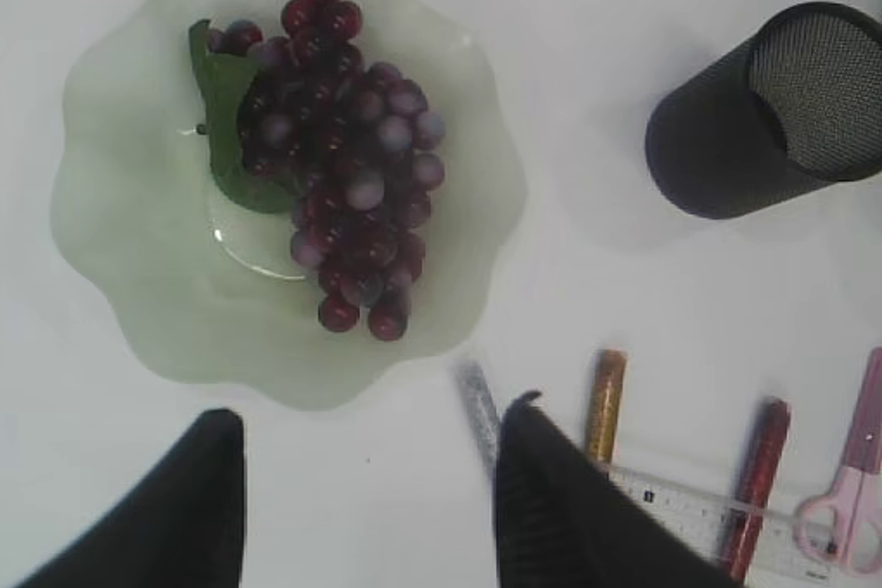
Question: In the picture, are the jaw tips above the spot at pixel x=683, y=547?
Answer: yes

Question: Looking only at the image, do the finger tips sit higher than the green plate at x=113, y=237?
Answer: no

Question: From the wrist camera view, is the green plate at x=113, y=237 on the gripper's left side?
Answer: yes

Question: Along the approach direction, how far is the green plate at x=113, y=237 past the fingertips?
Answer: 270 mm

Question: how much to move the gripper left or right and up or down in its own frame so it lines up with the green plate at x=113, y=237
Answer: 118 mm to the left, 67 mm down

